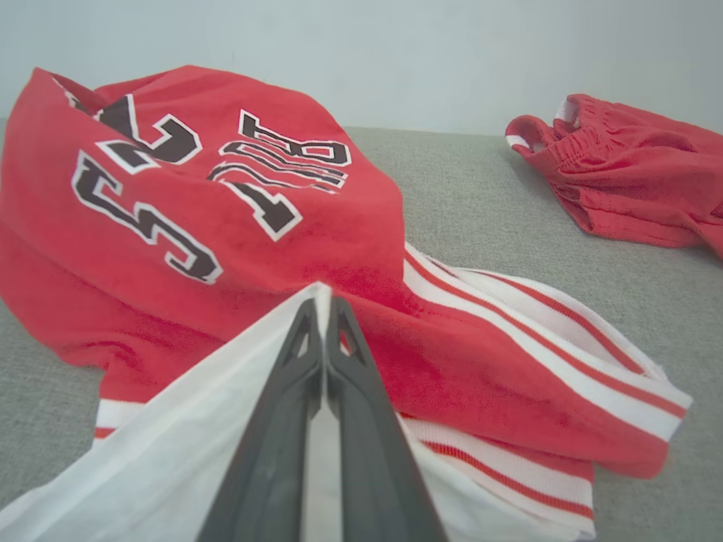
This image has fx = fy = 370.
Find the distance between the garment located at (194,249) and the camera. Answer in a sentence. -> The garment located at (194,249) is at a depth of 114 mm.
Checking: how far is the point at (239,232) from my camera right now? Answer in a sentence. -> The point at (239,232) has a depth from the camera of 117 mm.
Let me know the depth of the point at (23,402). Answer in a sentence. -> Looking through the camera, the point at (23,402) is about 129 mm away.
